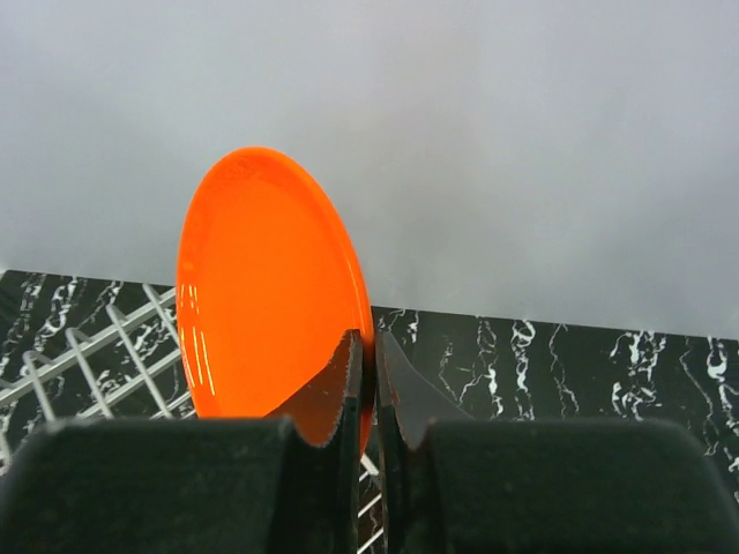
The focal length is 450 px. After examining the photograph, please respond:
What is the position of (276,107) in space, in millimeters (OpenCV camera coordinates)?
(-73, -130, 337)

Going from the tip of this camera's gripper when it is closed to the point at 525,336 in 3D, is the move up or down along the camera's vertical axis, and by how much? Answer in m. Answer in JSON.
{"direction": "down", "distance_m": 0.047}

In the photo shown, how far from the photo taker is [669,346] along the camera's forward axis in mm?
530

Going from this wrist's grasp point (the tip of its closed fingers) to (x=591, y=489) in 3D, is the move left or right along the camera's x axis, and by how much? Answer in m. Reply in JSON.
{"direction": "right", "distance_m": 0.017}

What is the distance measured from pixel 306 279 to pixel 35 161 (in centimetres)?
41.4

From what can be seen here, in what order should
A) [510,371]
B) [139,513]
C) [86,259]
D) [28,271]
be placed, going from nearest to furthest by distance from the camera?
[139,513] → [510,371] → [86,259] → [28,271]

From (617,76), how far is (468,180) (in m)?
0.13

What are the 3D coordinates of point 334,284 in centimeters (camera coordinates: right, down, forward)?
(-1.3, 0.1, 15.1)

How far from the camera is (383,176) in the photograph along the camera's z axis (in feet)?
1.26

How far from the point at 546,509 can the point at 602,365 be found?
22.05 inches

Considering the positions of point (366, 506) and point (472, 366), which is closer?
point (366, 506)

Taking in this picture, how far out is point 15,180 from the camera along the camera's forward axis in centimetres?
45.8

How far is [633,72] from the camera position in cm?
27.7

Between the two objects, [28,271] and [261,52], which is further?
[28,271]

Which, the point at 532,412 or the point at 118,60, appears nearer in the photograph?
the point at 118,60

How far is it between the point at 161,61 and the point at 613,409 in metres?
0.54

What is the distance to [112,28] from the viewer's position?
29.8cm

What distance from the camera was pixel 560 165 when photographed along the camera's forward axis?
0.35 m

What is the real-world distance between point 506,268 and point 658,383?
0.23 m

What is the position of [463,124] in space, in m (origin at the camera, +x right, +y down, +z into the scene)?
(0.065, -0.115, 0.327)

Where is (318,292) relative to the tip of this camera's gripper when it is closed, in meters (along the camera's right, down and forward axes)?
(-0.018, -0.016, 0.010)

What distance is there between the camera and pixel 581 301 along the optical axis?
507 mm

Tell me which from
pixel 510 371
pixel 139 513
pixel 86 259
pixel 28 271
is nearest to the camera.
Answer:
pixel 139 513

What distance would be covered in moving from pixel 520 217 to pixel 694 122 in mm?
143

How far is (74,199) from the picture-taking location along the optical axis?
47.0 centimetres

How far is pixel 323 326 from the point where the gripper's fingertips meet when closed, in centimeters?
1.8

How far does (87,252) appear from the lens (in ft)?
1.86
